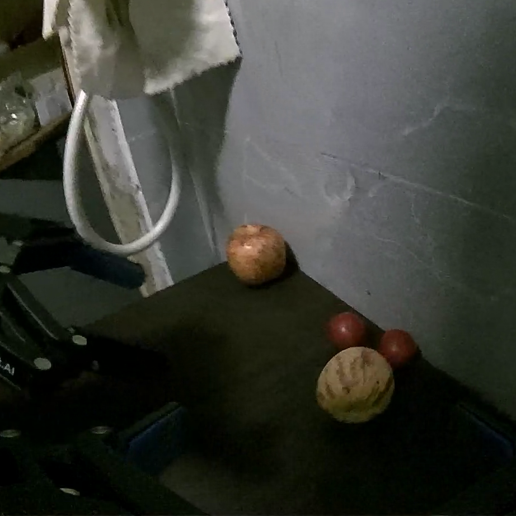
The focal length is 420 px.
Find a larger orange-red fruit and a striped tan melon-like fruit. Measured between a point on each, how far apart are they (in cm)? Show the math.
Larger orange-red fruit: at (257, 253), depth ≈ 42.0 cm
Striped tan melon-like fruit: at (356, 385), depth ≈ 26.4 cm
Difference in the image plane ≈ 13.5 cm
Depth difference = 42.0 - 26.4 = 15.6 cm
Distance = √(difference in the image plane² + depth difference²) = √(13.5² + 15.6²) = 20.6 cm
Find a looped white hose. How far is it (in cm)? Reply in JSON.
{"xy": [120, 155], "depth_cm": 60.4}
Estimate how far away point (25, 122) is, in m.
1.36
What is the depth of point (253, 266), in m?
0.42
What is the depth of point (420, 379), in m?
0.32
